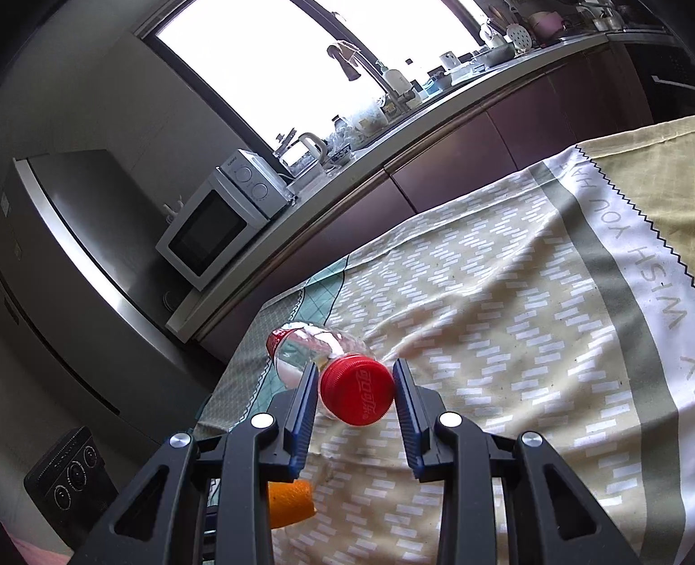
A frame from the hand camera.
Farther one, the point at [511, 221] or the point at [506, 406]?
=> The point at [511, 221]
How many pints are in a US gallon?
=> There are 8 US pints in a US gallon.
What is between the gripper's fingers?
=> A clear bottle with a red cap is between the gripper's fingers.
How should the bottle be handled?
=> Grip it gently but firmly so that it doesn't get crushed or slip.
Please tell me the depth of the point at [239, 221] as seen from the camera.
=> Around 0.812m
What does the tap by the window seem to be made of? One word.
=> Metal
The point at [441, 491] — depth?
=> Around 0.108m
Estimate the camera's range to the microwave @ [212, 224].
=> Around 0.809m
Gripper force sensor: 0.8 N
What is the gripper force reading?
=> The gripper force sensor reads 0.8 N.
